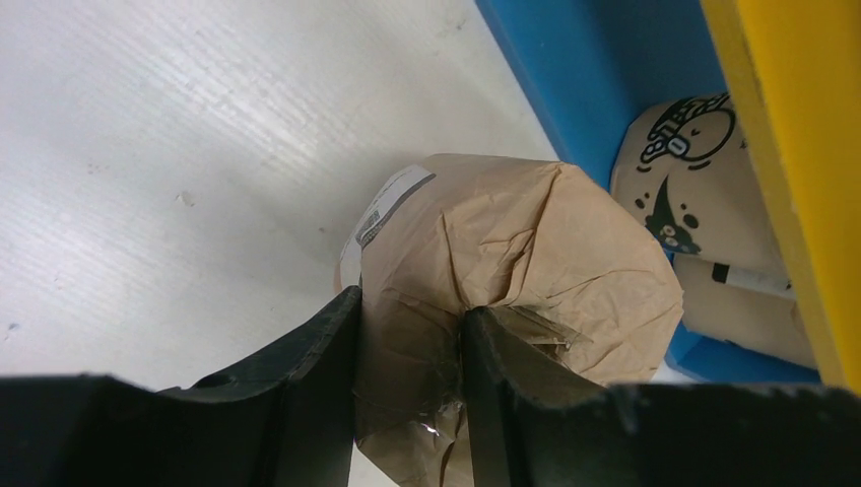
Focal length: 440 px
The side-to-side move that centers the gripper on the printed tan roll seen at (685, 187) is 155 mm right.
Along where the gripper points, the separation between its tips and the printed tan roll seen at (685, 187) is 110 mm.
